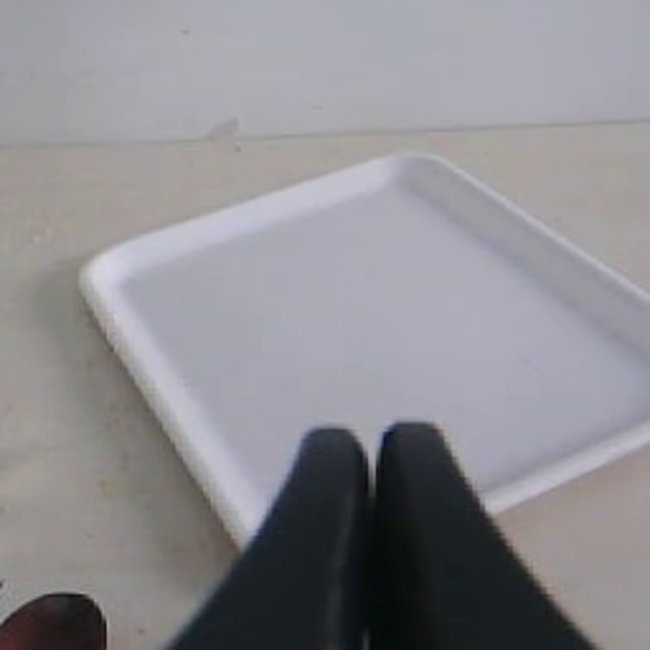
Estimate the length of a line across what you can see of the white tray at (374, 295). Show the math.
Physical size ≈ 19.8 cm
Edge pixels: (163, 425), (616, 274)
Apparent size = √((616 − 163)² + (425 − 274)²) = 478 px
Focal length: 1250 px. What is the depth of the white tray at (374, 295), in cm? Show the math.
Distance from the camera = focal length × physical size / apparent size = 1250 × 19.8 / 478 = 51.8 cm
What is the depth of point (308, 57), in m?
0.694
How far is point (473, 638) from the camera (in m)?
0.080
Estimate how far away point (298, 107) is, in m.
0.710
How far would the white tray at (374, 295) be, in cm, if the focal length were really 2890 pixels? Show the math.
Distance from the camera = focal length × physical size / apparent size = 2890 × 19.8 / 478 = 119.7 cm
